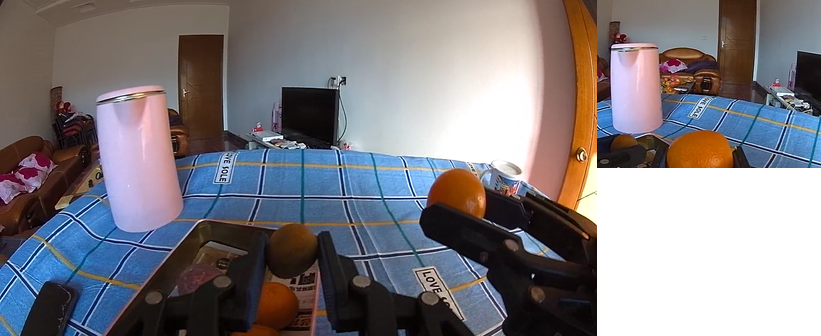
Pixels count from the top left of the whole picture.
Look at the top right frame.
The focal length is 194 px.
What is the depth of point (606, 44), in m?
3.963
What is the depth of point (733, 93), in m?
3.872
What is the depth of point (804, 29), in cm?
205.9
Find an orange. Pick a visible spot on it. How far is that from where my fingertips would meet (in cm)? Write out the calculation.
Where the fingertips would meet: at (699, 154), depth ≈ 12.9 cm
Orange: at (700, 160), depth ≈ 9.8 cm
Ahead = object depth − fingertip depth = 9.8 − 12.9 = -3.1 cm
Right of the fingertips ≈ 0.0 cm
Down from the fingertips ≈ -0.6 cm
Straight-line distance = √(ahead² + right² + down²) = √((-3.1)² + 0.0² + (-0.6)²) = 3.2 cm
